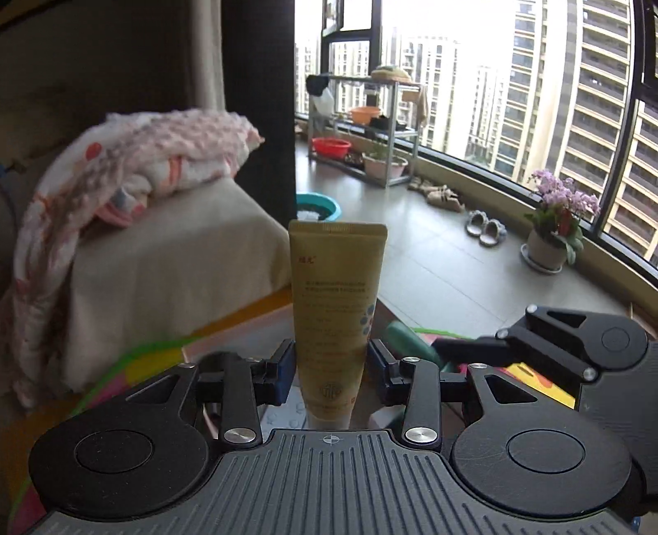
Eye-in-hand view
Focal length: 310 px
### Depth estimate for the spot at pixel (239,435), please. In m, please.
Approx. 0.061 m.

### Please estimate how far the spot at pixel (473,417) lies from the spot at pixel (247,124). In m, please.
Approx. 0.470 m.

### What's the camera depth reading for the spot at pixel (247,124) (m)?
Approx. 0.422 m.

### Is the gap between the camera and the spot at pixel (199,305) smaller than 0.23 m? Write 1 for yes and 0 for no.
0

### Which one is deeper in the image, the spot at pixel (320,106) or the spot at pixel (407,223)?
The spot at pixel (320,106).

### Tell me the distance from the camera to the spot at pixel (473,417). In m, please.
Approx. 0.071 m.

